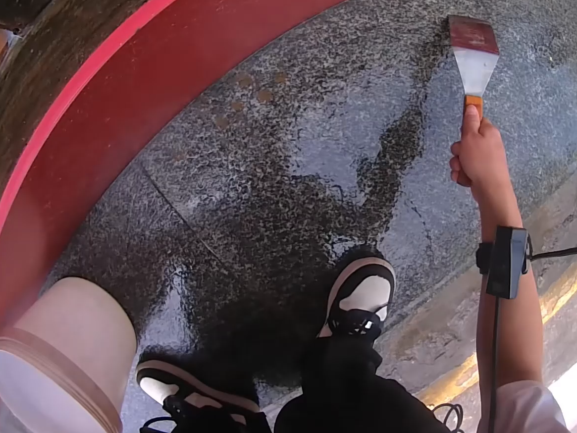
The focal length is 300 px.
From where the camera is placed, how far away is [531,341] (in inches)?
8.39

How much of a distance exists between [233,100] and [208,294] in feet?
0.956

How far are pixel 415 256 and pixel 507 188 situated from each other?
0.241 m

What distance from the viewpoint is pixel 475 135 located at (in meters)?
0.287

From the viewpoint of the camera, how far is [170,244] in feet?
1.430

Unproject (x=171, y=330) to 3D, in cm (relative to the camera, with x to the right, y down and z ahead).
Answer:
(-21.3, 19.0, 47.8)

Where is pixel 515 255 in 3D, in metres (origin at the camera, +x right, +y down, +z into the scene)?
(0.202, 0.032, 0.215)

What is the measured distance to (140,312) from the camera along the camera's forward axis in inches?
18.25

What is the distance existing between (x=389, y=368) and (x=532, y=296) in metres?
0.608

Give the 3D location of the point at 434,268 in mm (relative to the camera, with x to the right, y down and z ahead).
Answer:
(257, 92, 488)

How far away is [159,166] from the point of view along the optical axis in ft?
1.312

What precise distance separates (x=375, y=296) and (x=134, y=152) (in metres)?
0.411

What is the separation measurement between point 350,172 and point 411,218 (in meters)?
0.129

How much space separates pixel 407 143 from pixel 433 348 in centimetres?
61.7

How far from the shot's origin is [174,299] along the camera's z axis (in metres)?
0.461

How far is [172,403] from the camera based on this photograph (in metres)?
0.448

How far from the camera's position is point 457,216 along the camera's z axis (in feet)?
1.520

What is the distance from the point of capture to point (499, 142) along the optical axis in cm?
28.4
